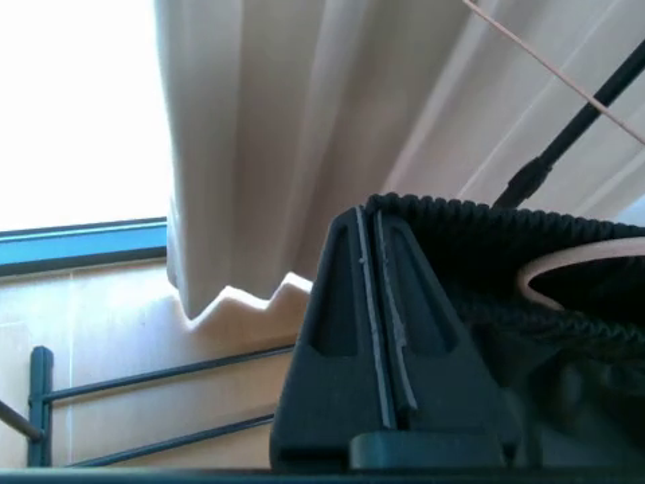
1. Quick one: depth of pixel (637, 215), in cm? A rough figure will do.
I'd say 139cm.
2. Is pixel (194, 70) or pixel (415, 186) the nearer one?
Pixel (194, 70) is nearer the lens.
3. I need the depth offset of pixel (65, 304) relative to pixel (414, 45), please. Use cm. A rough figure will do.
My estimate is 49cm.
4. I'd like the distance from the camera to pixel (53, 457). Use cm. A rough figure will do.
Depth: 94cm.
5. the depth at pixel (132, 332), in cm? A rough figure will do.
112cm from the camera.
